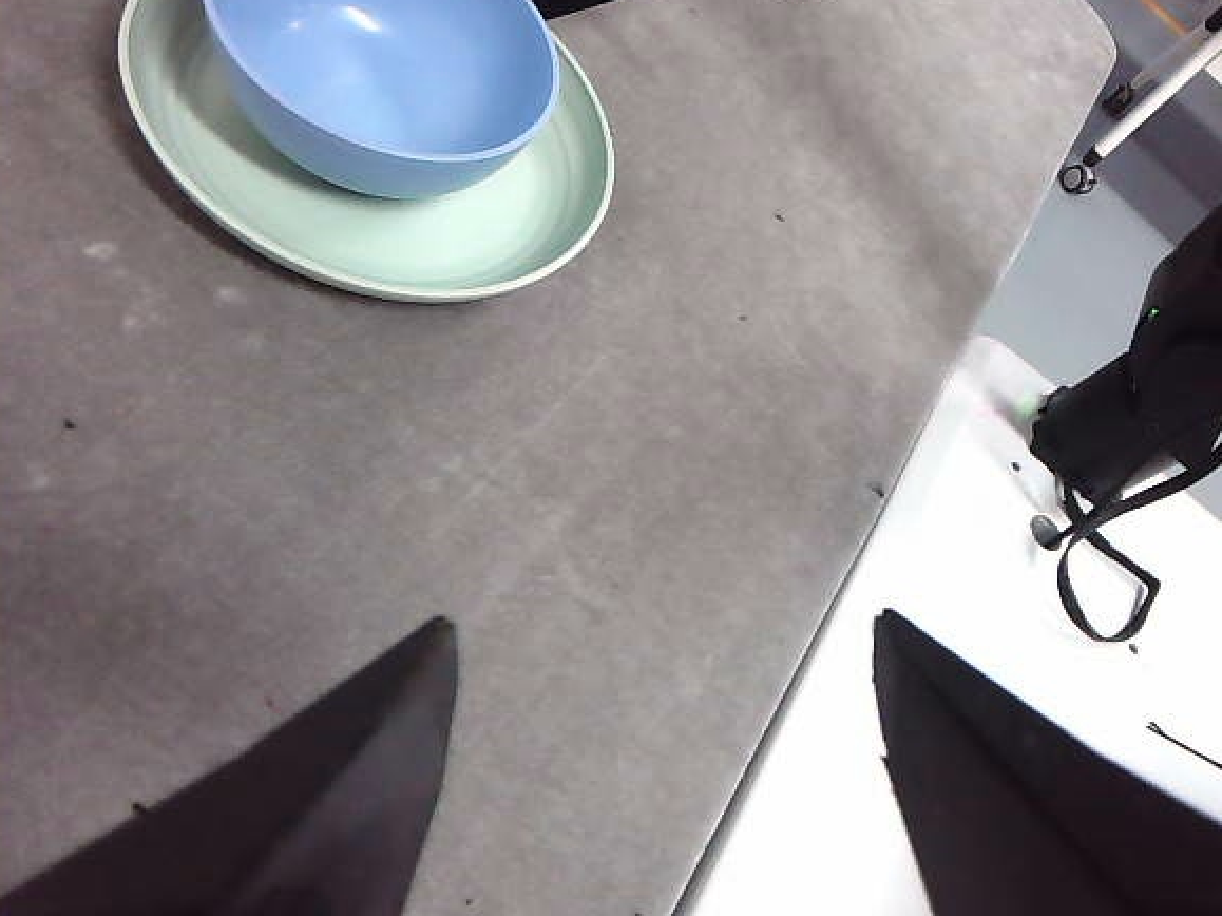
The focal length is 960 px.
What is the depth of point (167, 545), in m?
0.303
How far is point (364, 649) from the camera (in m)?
0.317
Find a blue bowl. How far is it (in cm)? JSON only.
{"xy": [387, 51], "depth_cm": 43.2}
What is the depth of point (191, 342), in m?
0.337
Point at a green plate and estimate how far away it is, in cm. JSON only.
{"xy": [490, 239], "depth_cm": 41.6}
